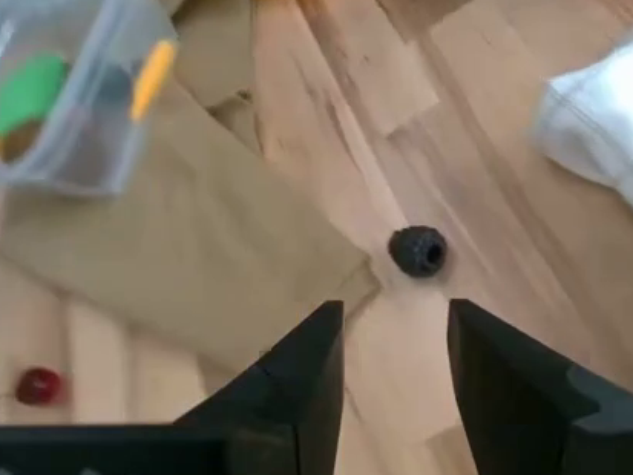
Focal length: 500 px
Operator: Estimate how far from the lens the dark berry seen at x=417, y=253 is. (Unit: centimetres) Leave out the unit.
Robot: 21
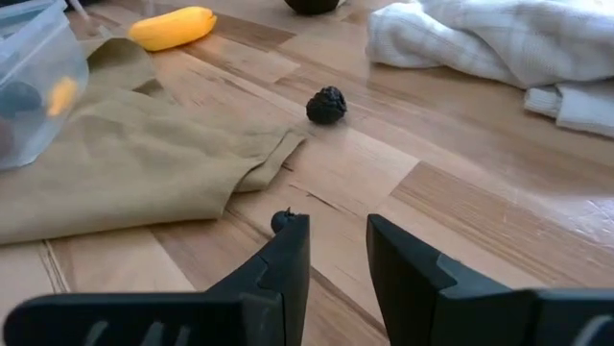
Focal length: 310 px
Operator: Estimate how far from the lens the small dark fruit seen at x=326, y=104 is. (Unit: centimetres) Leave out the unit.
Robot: 20
